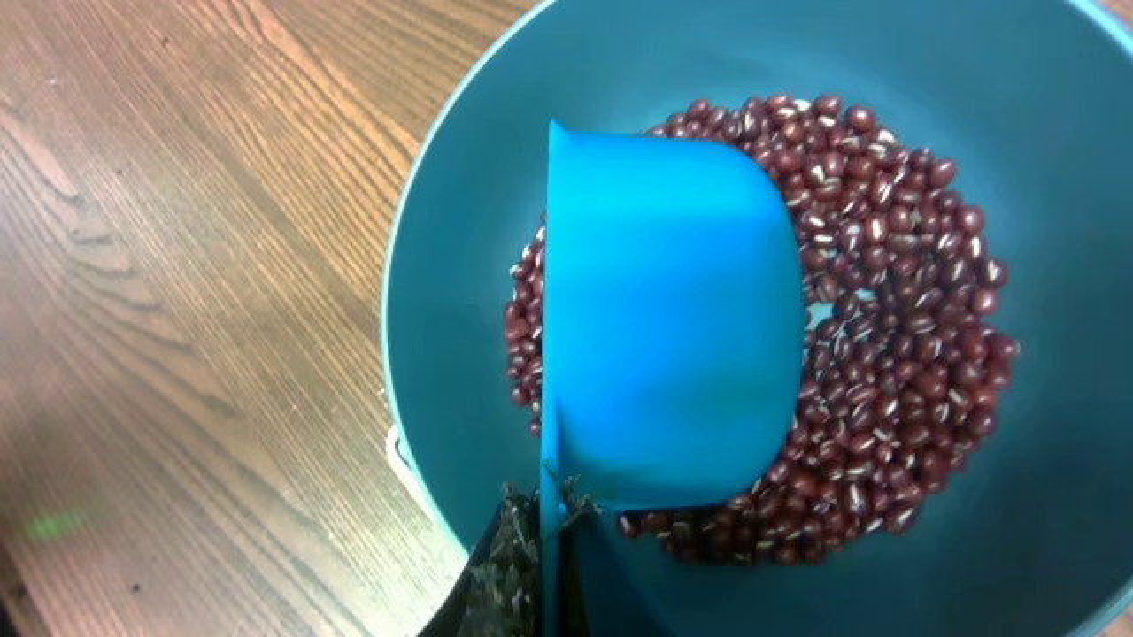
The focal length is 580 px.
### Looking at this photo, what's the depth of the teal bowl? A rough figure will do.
Roughly 12 centimetres from the viewpoint.

